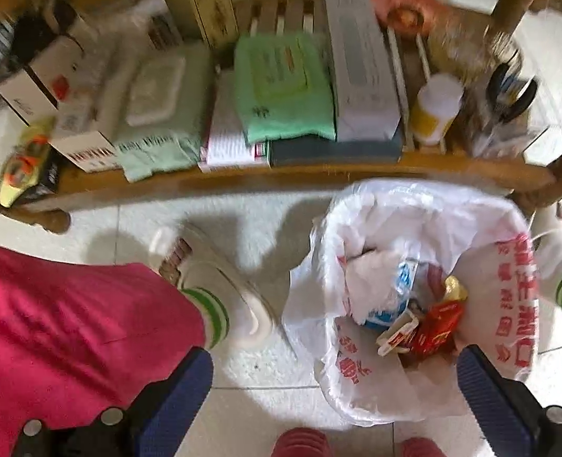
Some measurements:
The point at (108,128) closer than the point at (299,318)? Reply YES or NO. NO
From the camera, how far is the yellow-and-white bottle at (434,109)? about 0.297 metres
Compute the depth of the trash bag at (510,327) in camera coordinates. about 0.279 metres
